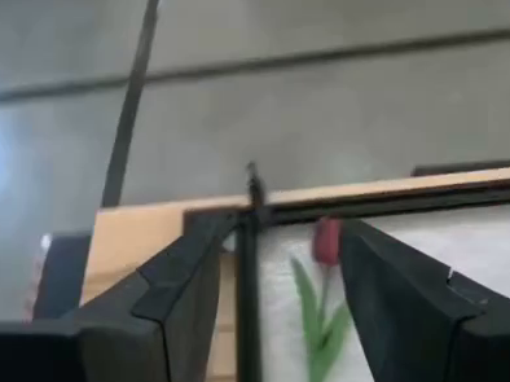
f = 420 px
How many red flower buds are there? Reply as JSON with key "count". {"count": 1}
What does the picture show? A dark two-fingered gripper is held over a white surface with a red tulip-like flower, beside light wood and black bars, with a grey tiled floor behind.
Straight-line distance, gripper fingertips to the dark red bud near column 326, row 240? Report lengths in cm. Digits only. 32.3
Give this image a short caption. Gripper above a red tulip-like flower
